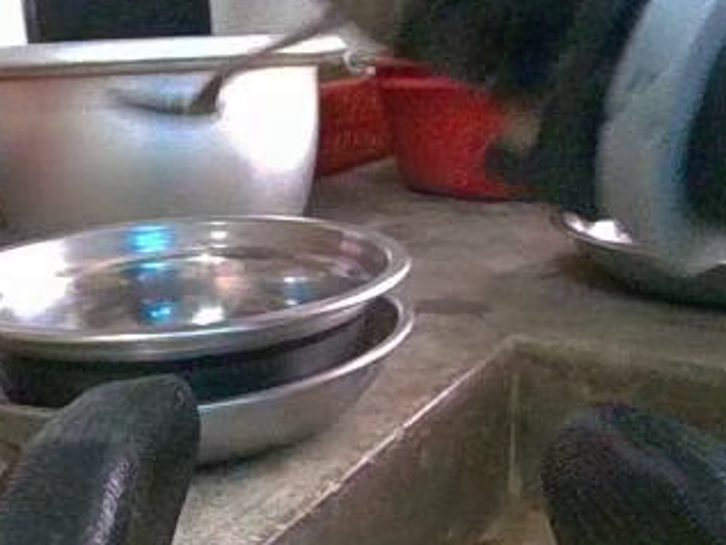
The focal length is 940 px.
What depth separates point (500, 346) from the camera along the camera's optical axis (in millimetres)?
382

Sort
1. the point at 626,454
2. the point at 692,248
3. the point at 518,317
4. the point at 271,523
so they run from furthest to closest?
the point at 518,317 → the point at 271,523 → the point at 692,248 → the point at 626,454

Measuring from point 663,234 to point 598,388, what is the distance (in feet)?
0.762

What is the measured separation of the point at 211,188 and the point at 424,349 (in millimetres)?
184

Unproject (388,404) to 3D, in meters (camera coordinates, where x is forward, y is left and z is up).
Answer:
(0.324, -0.008, -0.046)

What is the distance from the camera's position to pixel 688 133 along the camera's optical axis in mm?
138

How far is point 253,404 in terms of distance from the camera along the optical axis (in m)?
0.250

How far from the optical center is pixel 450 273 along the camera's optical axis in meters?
0.501

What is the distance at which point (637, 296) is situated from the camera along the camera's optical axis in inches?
17.48

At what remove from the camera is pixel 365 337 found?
0.988 ft

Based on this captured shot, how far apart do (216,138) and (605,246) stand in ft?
0.683

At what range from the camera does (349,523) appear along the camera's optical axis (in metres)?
0.274

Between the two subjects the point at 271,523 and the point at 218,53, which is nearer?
the point at 271,523

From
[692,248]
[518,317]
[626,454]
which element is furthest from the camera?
[518,317]

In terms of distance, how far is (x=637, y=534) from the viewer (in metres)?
0.083

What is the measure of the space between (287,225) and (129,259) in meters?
0.065

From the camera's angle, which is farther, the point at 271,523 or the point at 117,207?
the point at 117,207

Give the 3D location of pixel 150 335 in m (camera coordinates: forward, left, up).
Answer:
(0.244, 0.057, -0.017)

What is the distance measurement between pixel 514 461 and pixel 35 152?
0.966 ft

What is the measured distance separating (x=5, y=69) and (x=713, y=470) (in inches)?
18.01

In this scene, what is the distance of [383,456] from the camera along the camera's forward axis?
0.291 m

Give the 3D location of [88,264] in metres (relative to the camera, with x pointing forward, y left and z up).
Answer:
(0.363, 0.108, 0.003)

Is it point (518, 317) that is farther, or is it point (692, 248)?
point (518, 317)
